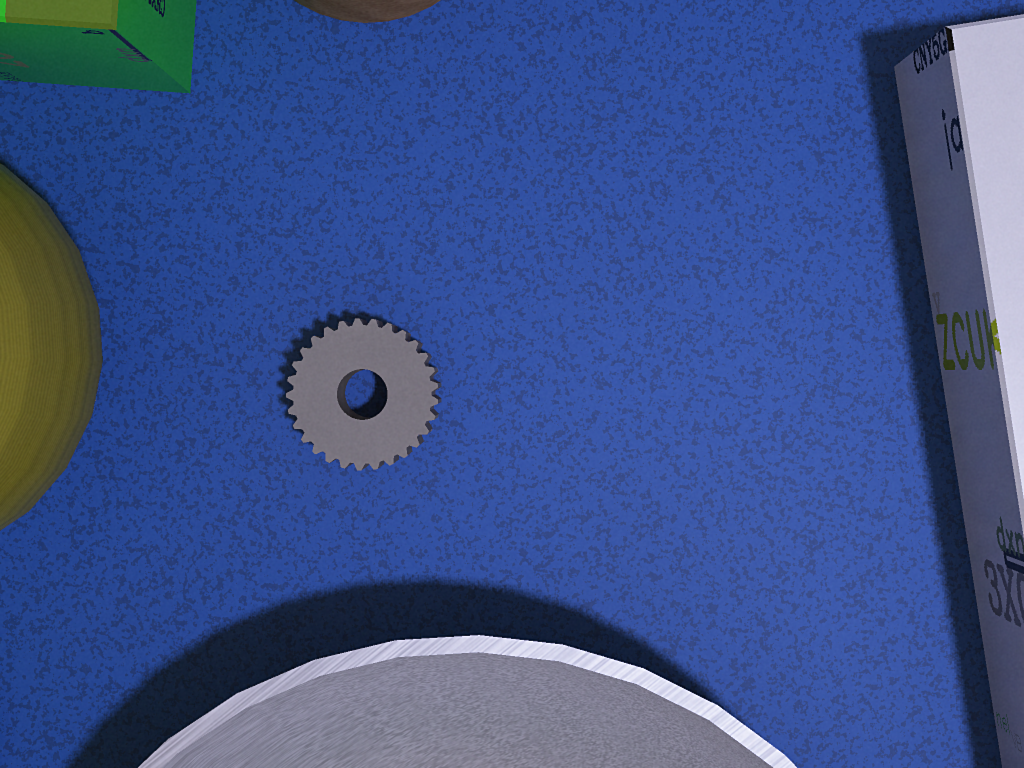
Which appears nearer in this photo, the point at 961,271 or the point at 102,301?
the point at 961,271

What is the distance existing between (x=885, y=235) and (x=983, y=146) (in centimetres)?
4.0

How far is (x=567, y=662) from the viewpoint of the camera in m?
0.26

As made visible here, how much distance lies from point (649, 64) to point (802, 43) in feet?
0.10

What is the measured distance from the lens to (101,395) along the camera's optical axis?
301 mm

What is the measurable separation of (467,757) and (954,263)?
0.440 feet

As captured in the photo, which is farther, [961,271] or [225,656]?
[225,656]

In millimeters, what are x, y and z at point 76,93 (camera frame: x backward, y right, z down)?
(-301, -88, -59)

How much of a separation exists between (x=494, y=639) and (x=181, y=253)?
10.4cm

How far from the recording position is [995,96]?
0.865 ft

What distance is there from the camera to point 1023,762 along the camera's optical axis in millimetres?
286

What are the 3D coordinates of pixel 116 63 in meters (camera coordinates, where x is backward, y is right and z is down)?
(-0.273, -0.073, -0.059)

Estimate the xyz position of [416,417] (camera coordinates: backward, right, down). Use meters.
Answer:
(-0.287, -0.018, 0.006)

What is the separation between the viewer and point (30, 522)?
0.989 feet

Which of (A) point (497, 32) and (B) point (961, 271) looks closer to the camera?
(B) point (961, 271)

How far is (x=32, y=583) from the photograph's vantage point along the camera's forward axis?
302mm

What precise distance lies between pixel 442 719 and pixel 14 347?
107 mm

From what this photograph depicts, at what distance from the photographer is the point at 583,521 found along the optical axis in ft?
0.99

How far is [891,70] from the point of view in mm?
301

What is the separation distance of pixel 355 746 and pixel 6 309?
10.7 cm

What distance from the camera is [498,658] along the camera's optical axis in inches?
10.40
